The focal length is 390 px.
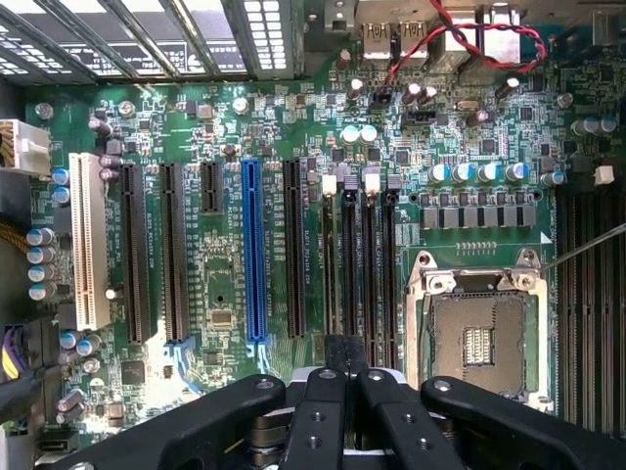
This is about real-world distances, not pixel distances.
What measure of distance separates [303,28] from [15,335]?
189 millimetres

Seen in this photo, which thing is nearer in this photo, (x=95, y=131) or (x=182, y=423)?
(x=182, y=423)

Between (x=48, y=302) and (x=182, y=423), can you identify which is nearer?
(x=182, y=423)

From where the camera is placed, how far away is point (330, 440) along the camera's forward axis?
0.078 meters

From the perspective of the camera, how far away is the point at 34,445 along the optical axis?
0.639ft

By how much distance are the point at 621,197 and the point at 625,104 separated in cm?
5.1

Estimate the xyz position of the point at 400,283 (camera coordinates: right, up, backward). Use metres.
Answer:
(0.047, -0.023, -0.203)

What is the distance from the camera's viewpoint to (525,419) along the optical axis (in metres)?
0.088

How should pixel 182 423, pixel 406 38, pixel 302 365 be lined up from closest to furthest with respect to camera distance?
pixel 182 423
pixel 406 38
pixel 302 365

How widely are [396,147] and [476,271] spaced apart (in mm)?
78

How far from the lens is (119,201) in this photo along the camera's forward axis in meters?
0.192

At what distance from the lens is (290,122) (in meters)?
0.201

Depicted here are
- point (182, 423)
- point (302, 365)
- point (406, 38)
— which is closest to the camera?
point (182, 423)

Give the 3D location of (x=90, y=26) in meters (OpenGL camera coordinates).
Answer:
(-0.087, 0.083, -0.149)

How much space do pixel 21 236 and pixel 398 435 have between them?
0.204 meters

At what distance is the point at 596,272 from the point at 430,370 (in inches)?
4.11

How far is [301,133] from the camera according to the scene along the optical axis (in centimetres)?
20.1

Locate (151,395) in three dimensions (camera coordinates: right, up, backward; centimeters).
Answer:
(-8.5, -8.2, -20.3)

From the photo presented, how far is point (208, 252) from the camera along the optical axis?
0.662ft

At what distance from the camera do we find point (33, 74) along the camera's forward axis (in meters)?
0.184

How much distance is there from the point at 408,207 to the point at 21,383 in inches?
7.37

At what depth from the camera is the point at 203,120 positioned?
200 millimetres
